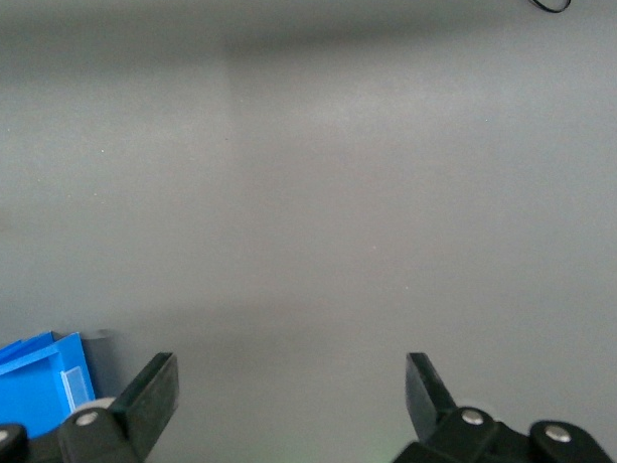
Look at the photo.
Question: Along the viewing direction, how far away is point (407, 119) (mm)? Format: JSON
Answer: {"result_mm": 597}

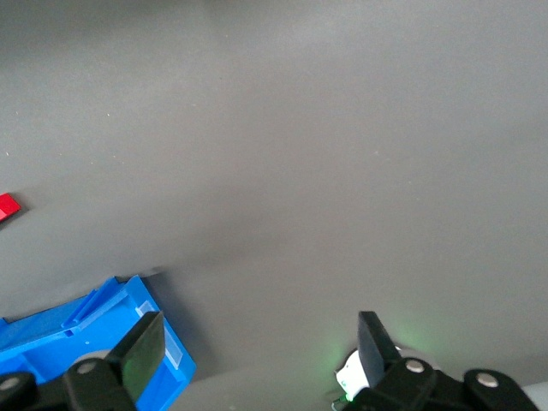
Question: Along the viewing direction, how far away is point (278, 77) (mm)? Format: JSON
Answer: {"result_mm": 527}

